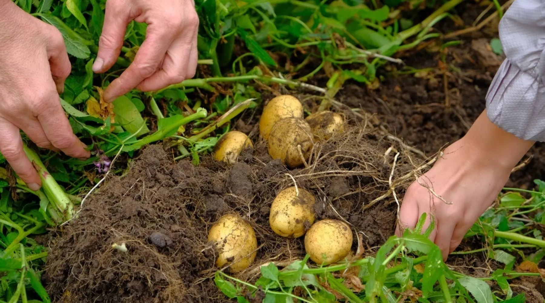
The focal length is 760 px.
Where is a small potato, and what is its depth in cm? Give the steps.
Pixel: (234, 242)
Endpoints: (224, 215), (243, 270)
Span in pixels = sqrt((243 - 224)^2 + (270 - 215)^2) = 58 px
Actual span: about 5.8 cm
Distance from the camera = focal length * actual span / span in pixels = 760 * 5.8 / 58 = 76.0 cm
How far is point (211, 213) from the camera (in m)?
0.796
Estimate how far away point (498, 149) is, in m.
0.779
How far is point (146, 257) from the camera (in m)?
0.726
